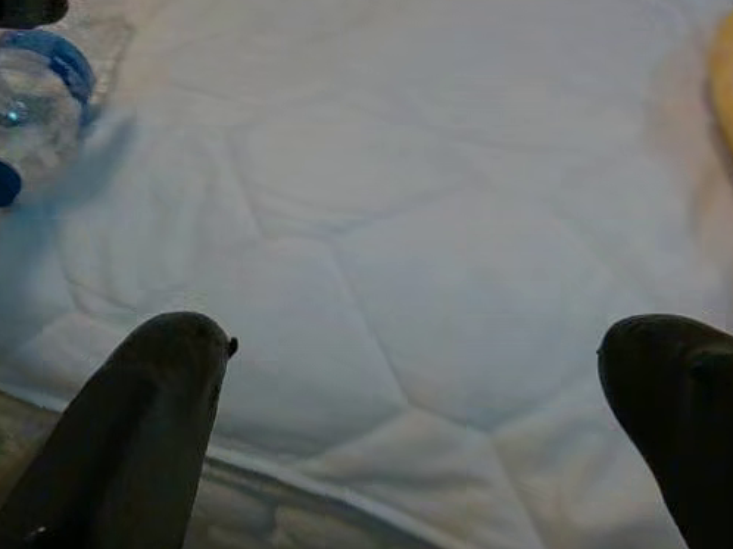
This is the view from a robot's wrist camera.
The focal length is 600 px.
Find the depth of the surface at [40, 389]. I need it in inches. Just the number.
12.9
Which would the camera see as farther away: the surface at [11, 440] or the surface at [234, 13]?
surface at [234, 13]
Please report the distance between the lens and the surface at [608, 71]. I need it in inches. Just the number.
13.6
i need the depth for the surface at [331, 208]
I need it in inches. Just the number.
12.1
